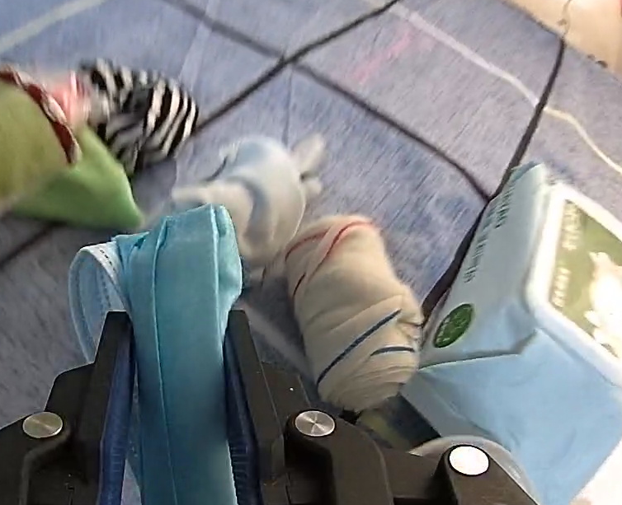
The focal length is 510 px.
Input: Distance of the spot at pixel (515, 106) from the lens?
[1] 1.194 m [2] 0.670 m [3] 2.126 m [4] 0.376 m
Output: 4
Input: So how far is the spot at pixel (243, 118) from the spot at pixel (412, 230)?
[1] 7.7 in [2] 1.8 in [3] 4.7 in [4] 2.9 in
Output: 3
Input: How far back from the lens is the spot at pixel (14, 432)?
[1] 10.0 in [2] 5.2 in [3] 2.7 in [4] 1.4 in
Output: 3
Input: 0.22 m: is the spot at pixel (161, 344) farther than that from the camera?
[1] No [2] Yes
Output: 1
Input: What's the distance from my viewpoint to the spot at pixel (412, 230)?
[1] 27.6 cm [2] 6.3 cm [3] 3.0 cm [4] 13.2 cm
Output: 1
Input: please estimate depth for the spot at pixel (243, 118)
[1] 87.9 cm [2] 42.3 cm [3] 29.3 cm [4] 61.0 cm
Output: 3
